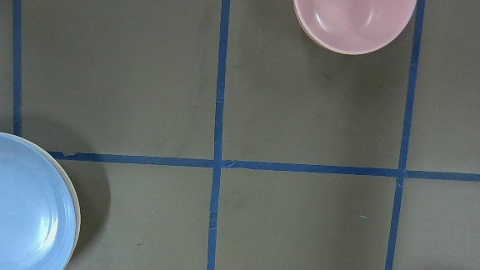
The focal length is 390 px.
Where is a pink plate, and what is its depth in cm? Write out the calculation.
Position in the image: (351, 14)
Edge pixels: (297, 15), (411, 15)
Size in pixels = 411 − 297 = 114 px
True size ≈ 12.4 cm
Depth = focal length × true size ÷ size in pixels = 390 × 12.4 ÷ 114 = 42.4 cm
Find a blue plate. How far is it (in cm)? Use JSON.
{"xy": [14, 210], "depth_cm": 48.0}
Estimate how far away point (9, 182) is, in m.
0.474
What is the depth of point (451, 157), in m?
0.500
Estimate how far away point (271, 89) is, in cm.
47.9
